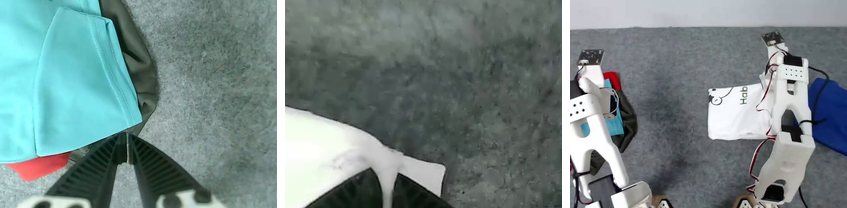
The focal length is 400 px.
Operator: The surface at <514, 143> is how far from the camera (inches)? Answer in a sentence.
Robot: The surface at <514, 143> sits about 6.9 in away.
Operator: The surface at <533, 166> is how far from the camera (inches)? Answer in a sentence.
Robot: The surface at <533, 166> sits about 7.0 in away.
Operator: The surface at <538, 85> is how far from the camera (inches)? Answer in a sentence.
Robot: The surface at <538, 85> sits about 6.8 in away.
